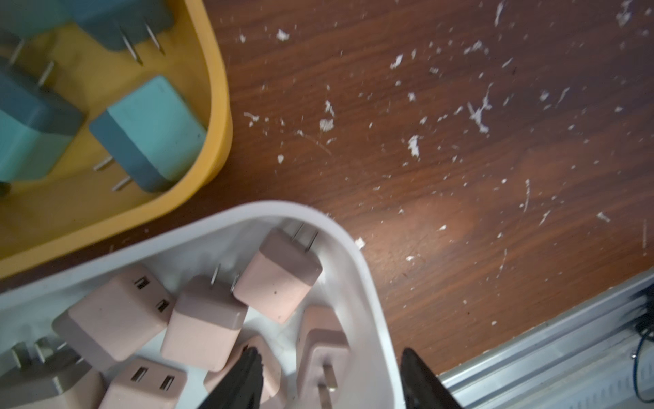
Operator check: the yellow tray at (62,212) left or right of TCP?
Left

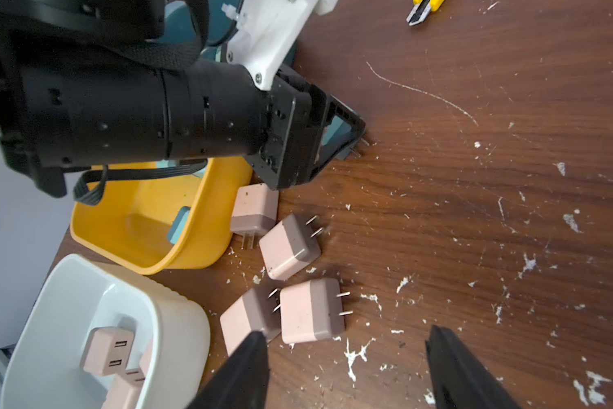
Operator check: the yellow bin at (121,228) left or right of TCP?
Left

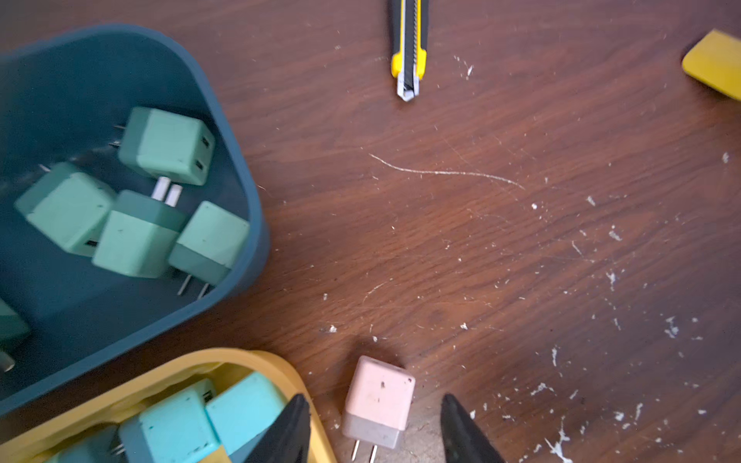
Operator check: the mint green plug at (168,142) left or right of TCP?
Left

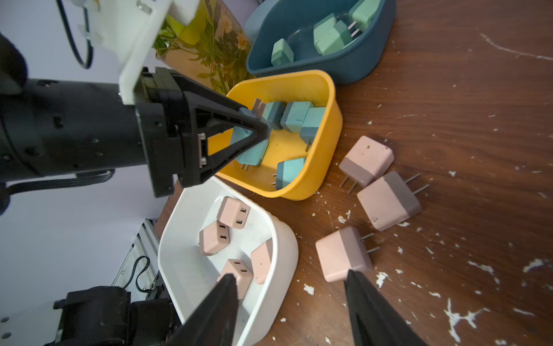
Operator check: the yellow bin at (306,85) left or right of TCP?
Right

